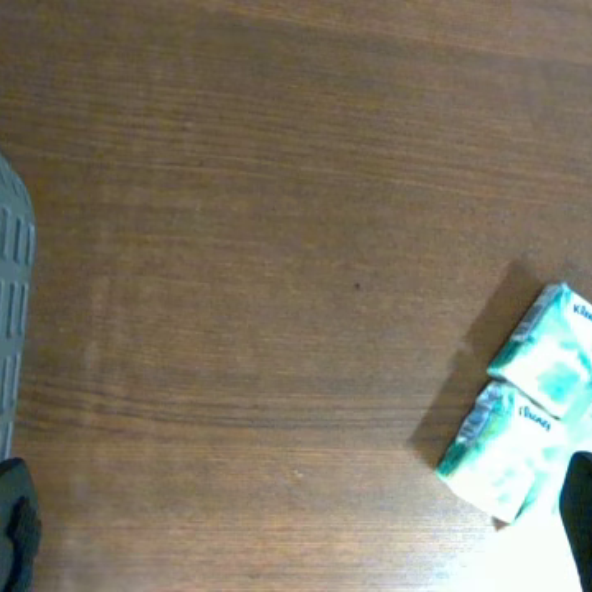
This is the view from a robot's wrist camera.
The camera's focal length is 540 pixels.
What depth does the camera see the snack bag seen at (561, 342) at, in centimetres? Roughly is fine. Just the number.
34
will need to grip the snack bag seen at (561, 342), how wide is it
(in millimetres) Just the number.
55
